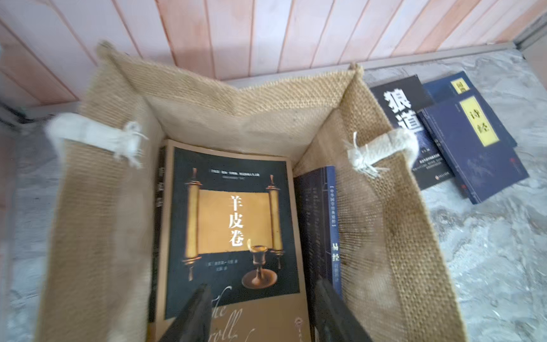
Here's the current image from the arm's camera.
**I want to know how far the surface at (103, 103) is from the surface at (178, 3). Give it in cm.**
About 22.9cm.

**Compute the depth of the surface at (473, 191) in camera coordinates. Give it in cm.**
About 39.4cm.

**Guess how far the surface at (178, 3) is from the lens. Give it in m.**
About 0.281m.

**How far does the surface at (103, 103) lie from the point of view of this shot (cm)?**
About 13.1cm.

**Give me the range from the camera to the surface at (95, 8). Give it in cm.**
About 25.6cm.

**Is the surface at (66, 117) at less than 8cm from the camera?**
No.

